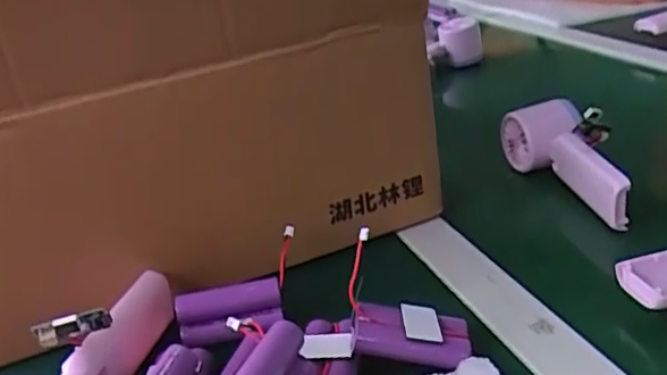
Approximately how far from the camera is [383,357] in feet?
1.238

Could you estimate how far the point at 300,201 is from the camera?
1.908ft

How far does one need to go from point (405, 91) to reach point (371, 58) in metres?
0.062

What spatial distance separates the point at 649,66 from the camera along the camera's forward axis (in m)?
0.893

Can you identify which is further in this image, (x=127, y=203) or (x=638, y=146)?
(x=638, y=146)

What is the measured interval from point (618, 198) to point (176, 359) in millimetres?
330

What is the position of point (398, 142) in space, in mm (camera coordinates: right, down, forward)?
(54, -37, 561)

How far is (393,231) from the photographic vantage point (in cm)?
53.9

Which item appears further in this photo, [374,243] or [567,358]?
[374,243]

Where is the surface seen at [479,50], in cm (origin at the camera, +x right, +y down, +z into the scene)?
(20.6, -19.3, 96.5)

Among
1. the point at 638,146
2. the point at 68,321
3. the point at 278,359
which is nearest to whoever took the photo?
the point at 278,359

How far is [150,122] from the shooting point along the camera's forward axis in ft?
1.442

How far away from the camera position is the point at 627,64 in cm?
91.8

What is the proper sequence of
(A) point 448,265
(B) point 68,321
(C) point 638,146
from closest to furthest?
(B) point 68,321, (A) point 448,265, (C) point 638,146

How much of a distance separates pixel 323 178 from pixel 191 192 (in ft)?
0.363

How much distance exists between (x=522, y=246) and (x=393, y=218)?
0.609ft

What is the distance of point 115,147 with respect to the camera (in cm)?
46.2

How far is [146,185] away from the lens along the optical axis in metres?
0.510

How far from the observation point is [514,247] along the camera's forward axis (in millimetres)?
660

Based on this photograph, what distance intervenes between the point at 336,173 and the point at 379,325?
20.6 centimetres

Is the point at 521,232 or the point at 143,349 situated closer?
the point at 143,349

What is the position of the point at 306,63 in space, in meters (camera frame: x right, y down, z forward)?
(-0.017, -0.080, 0.438)

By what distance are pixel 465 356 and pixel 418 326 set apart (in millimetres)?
31
